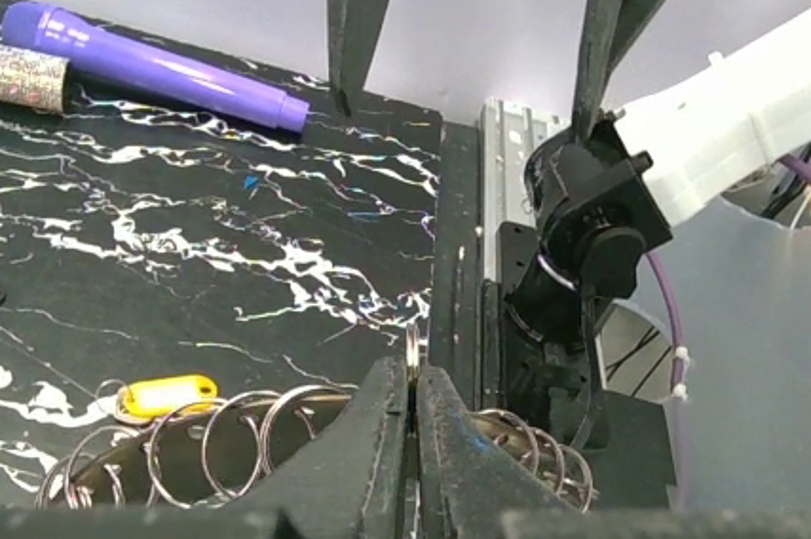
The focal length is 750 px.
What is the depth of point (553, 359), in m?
0.492
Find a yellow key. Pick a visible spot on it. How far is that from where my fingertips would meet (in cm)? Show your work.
Where the fingertips would meet: pixel (411, 379), depth ~ 14.9 cm
Yellow key: pixel (169, 393), depth ~ 40.3 cm
Forward = object depth - fingertip depth = 40.3 - 14.9 = 25.4 cm
Right of the fingertips ~ -13.4 cm
Down from the fingertips ~ 3.9 cm
Total distance = sqrt(forward**2 + right**2 + down**2) = sqrt(25.4**2 + (-13.4)**2 + 3.9**2) = 29.0 cm
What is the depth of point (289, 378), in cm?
43.7
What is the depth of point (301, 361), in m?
0.448
